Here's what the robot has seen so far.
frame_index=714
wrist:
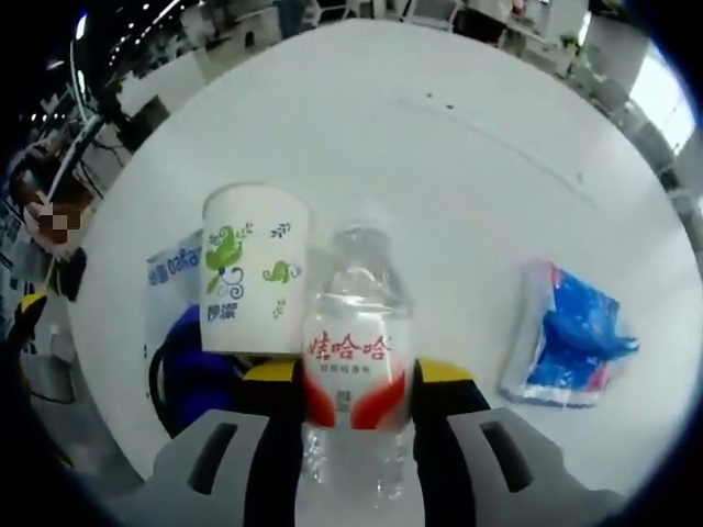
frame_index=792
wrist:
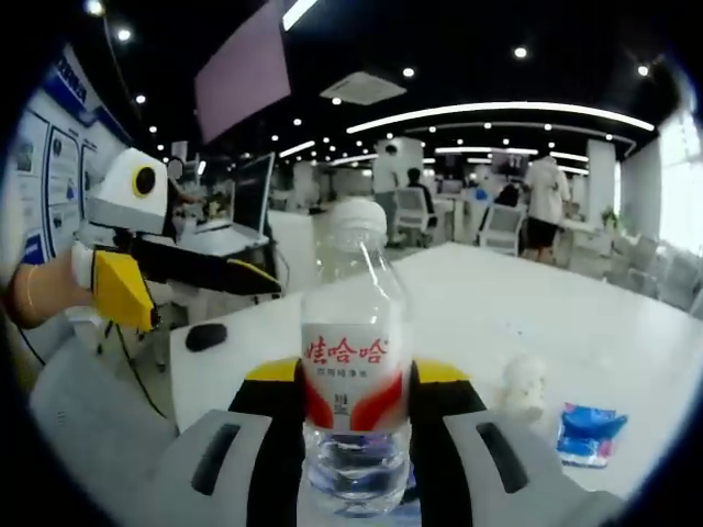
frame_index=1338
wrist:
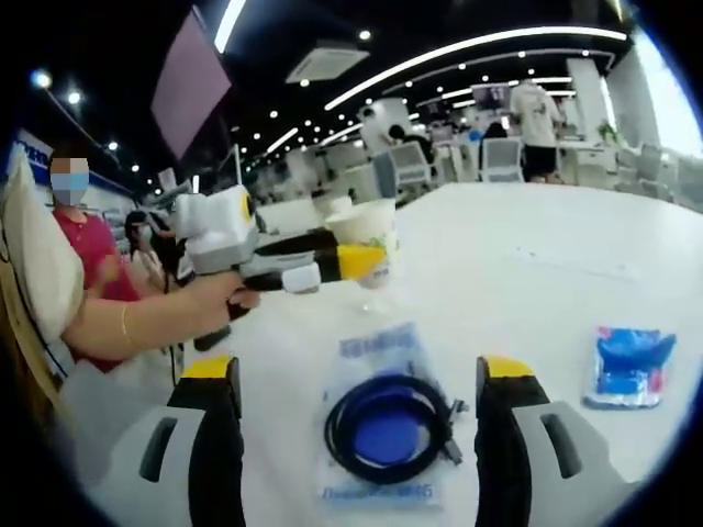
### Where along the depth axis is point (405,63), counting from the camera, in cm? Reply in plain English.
It's roughly 299.0 cm from the lens.

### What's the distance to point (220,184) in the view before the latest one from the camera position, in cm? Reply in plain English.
Approximately 364.6 cm.

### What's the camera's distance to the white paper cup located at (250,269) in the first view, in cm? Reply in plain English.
That's 8.8 cm.

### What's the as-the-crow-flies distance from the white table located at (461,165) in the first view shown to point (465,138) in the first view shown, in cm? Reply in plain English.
Looks like 4.6 cm.

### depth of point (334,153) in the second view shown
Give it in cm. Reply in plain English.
Looks like 489.6 cm.

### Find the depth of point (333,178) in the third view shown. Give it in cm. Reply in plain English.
About 540.5 cm from the camera.

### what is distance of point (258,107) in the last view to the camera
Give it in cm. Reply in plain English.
That's 357.3 cm.

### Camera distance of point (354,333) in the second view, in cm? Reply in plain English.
It's roughly 8.9 cm from the lens.

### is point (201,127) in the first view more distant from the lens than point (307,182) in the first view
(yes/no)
Yes.

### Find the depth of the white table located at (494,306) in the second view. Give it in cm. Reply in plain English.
I'd say 49.7 cm.

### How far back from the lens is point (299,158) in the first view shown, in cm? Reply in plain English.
It's 19.8 cm away.

